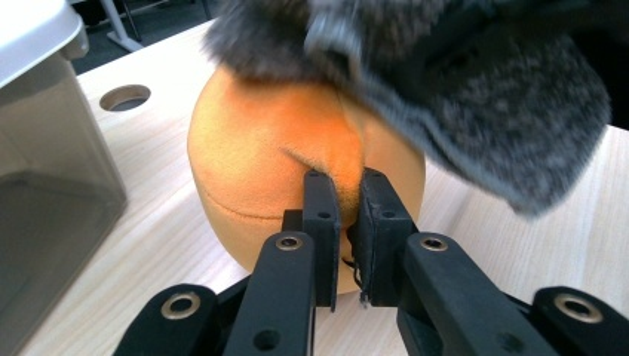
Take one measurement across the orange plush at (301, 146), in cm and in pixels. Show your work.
Real size ≈ 6.6 cm
Edges: (196, 180), (381, 121)
Size in pixels = √((381 - 196)² + (180 - 121)²) = 194 px
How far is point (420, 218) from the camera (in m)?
0.23
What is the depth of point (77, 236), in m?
0.20
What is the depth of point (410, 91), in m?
0.11
